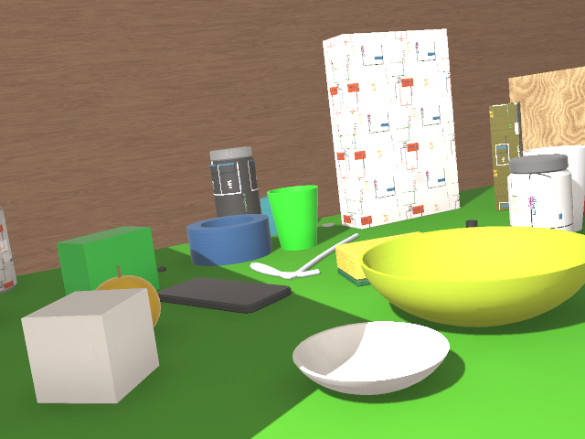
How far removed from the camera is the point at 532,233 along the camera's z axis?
55.7cm

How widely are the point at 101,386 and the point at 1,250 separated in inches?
17.69

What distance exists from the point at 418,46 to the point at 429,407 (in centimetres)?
70.6

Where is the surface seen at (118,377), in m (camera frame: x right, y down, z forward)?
(-0.118, 0.107, 0.413)

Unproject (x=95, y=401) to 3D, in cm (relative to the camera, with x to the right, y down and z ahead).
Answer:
(-13.3, 12.3, 41.3)

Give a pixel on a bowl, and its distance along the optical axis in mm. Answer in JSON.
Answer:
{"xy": [478, 262], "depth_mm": 576}

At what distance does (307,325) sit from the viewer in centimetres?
52.3

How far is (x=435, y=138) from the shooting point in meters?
0.972

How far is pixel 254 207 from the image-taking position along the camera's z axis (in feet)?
3.100

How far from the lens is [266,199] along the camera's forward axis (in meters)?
0.957

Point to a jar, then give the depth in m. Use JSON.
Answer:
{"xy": [540, 192], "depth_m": 0.650}

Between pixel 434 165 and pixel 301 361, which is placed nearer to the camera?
pixel 301 361

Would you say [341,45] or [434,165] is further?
[434,165]

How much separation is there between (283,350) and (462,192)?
31.60 inches

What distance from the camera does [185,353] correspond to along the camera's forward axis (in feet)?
1.606

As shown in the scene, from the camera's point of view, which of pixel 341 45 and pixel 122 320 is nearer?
pixel 122 320

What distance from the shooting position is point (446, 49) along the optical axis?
38.02 inches

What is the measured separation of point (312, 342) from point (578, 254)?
24.1 cm

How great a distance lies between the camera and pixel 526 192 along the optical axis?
0.658 meters
